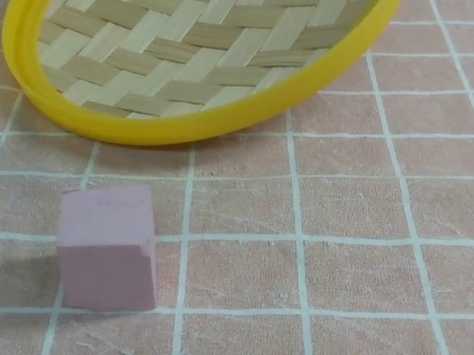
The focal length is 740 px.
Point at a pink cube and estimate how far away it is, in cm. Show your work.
Position in the image: (107, 247)
Opposite edges: (104, 188), (106, 312)
Size in the image = √((106 - 104)² + (312 - 188)²) = 124 px
Real size ≈ 4.8 cm
Distance from the camera = focal length × real size / size in the image = 740 × 4.8 / 124 = 28.6 cm
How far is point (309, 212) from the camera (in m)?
0.330
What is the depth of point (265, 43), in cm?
38.3
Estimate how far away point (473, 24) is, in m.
0.452
